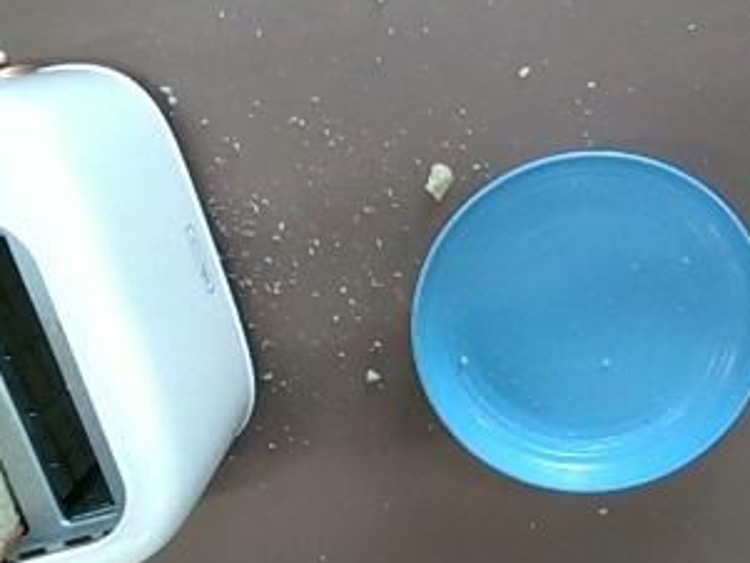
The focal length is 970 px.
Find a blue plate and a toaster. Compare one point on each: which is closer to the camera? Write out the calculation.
Blue plate: at (591, 307), depth ≈ 54.8 cm
Toaster: at (21, 195), depth ≈ 38.1 cm
Depths: 38.1 < 54.8
Closer to the camera: toaster
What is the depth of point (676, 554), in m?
0.593
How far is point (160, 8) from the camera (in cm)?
51.7
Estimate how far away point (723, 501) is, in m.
0.583
